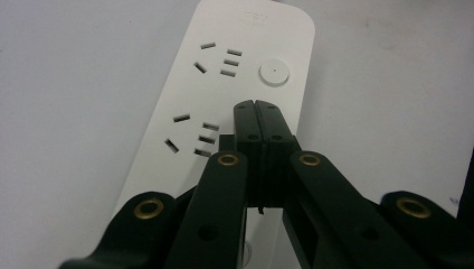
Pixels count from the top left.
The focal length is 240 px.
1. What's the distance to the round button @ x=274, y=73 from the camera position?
Approximately 0.121 m
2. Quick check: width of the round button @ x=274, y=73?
Approximately 0.015 m
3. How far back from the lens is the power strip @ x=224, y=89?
Approximately 0.120 m
